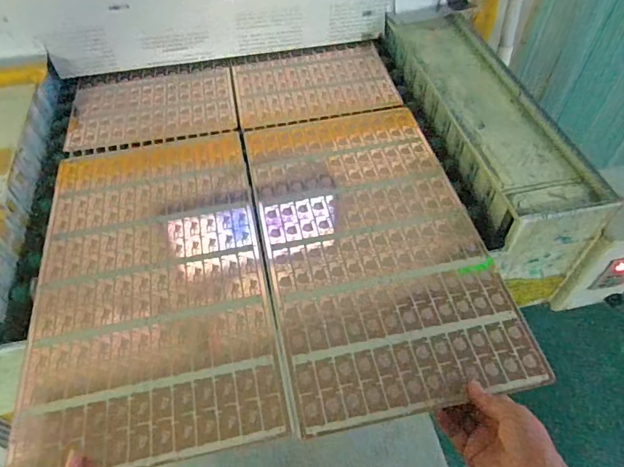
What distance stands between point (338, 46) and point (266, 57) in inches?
6.44

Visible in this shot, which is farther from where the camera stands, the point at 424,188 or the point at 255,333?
the point at 424,188

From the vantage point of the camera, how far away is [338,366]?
1.763 feet

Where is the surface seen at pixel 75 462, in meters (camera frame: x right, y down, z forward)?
(-0.244, 0.237, 0.462)

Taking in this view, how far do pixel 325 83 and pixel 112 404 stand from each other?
0.68 m

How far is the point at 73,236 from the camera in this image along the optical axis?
66.3 cm

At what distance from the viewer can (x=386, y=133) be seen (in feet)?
2.64

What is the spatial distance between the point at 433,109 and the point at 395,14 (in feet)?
0.92

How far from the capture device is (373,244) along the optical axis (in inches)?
25.54

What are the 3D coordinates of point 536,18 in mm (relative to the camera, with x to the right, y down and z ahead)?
(544, -522, 1090)

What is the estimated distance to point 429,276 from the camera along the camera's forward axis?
615mm

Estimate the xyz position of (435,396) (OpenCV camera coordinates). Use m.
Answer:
(0.141, 0.188, 0.514)

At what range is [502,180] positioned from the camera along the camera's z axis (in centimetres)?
65.0

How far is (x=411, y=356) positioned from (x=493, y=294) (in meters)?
0.15

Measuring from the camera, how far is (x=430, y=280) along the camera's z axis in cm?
61.1

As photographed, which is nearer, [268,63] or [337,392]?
[337,392]

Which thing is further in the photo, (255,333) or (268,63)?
(268,63)

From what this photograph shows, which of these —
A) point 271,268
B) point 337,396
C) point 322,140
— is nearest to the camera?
point 337,396

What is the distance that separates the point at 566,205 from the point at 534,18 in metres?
0.70

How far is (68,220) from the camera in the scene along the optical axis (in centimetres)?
68.3

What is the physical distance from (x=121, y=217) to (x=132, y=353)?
0.23m

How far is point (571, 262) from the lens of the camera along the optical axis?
2.333 feet

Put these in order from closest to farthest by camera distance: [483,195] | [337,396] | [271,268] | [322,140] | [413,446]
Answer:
1. [337,396]
2. [271,268]
3. [483,195]
4. [322,140]
5. [413,446]
